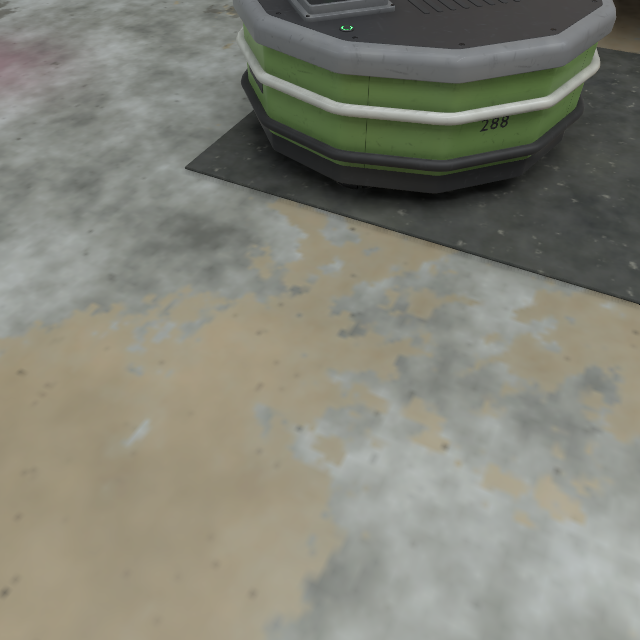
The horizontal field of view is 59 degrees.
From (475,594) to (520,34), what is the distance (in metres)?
0.71

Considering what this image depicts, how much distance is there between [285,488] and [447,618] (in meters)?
0.20

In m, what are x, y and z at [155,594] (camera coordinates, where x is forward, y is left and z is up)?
(0.536, 0.157, -0.262)

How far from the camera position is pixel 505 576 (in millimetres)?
544

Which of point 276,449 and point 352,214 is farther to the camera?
point 352,214

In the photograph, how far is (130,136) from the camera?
3.657 ft

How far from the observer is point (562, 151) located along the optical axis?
1049 millimetres

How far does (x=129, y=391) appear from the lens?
2.285 ft

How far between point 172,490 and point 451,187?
24.63 inches

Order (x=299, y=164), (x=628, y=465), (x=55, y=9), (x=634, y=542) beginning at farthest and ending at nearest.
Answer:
(x=55, y=9)
(x=299, y=164)
(x=628, y=465)
(x=634, y=542)

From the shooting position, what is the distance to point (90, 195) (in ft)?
3.22

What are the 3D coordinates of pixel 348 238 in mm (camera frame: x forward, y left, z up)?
(893, -45, 130)

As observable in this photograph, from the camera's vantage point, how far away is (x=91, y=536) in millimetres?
575

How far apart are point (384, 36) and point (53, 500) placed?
0.72m

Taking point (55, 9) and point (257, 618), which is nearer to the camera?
point (257, 618)

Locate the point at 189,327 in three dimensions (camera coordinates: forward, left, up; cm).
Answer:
(76.8, 17.9, -1.0)

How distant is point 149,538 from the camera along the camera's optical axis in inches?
22.54

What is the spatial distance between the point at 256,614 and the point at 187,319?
395 mm

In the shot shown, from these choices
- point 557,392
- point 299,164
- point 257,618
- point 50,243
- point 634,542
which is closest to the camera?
point 257,618

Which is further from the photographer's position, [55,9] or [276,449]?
[55,9]

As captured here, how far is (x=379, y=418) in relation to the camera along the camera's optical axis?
666 mm

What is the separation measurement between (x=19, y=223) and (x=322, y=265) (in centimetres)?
51.3

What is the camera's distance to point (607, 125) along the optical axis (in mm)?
1112
